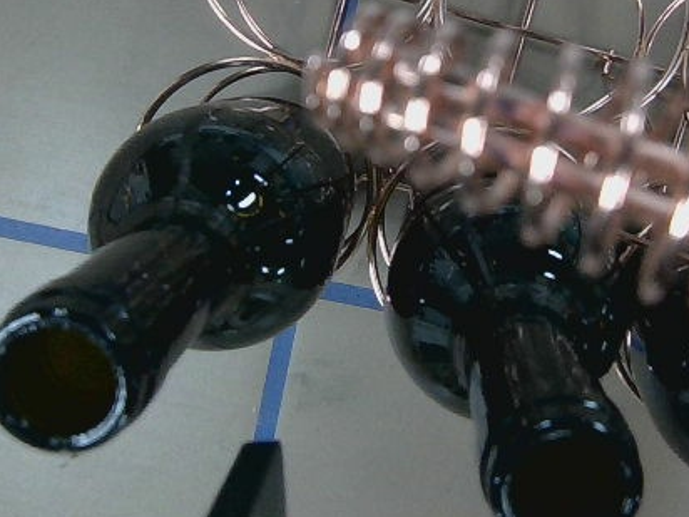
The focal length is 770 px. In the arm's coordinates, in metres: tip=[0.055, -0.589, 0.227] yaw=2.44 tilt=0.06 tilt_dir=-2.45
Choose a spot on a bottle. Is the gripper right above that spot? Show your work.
Bottle: at (219, 209)
Spot straight below the gripper: (488, 463)
Gap right in the picture ≈ -0.065 m
Gap up in the picture ≈ 0.050 m
Picture right, in the arm's axes = (cos(yaw), sin(yaw)) = (cos(2.44), sin(2.44)) = (-0.764, 0.645)
Picture up, in the arm's axes = (-sin(yaw), cos(yaw)) = (-0.645, -0.764)
Move = gap right × picture right + gap up × picture up = -0.065 × (-0.764, 0.645) + 0.050 × (-0.645, -0.764) = (0.017, -0.080) m
Goal = tip + move = (0.055, -0.589) + (0.017, -0.080) = (0.072, -0.669) m
Length of the move = √(0.017² + (-0.080)²) = 0.082 m
Lined up (within 0.02 m)? 0.082 ≥ 0.02, so no
